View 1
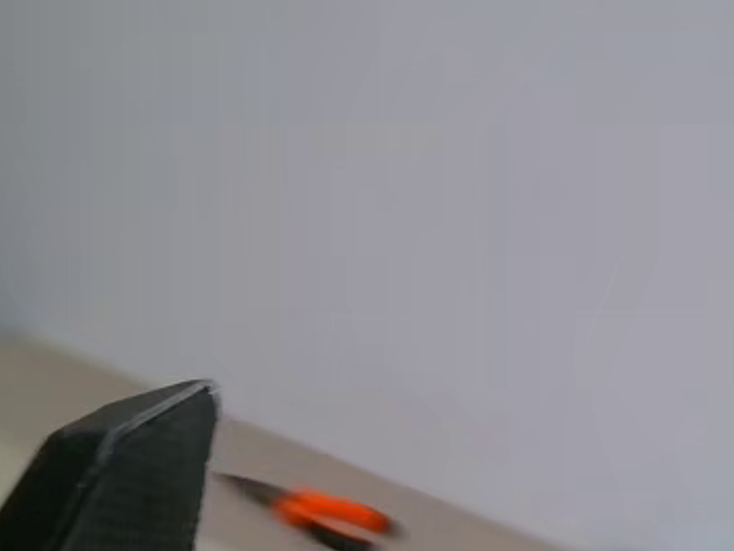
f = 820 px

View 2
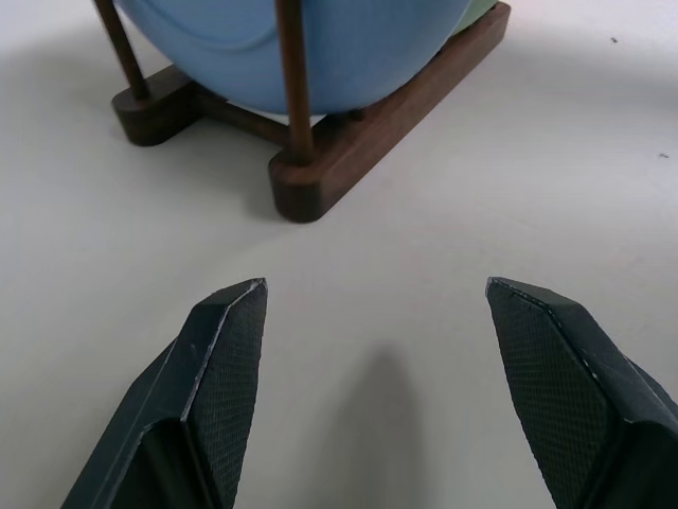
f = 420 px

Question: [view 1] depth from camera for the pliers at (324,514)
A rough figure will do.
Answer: 64 centimetres

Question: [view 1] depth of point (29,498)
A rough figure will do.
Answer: 7 centimetres

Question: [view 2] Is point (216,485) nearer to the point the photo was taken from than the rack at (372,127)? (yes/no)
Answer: yes

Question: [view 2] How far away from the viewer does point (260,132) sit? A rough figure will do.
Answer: 20 centimetres

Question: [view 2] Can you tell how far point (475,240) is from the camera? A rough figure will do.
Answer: 16 centimetres

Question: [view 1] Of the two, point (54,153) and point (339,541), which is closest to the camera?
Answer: point (339,541)

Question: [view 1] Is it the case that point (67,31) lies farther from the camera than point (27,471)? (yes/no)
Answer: yes

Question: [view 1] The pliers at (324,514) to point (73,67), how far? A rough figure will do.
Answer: 53 centimetres

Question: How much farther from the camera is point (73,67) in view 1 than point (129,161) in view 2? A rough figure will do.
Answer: 67 centimetres

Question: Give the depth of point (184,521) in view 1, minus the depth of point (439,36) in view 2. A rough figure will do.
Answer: -5 centimetres

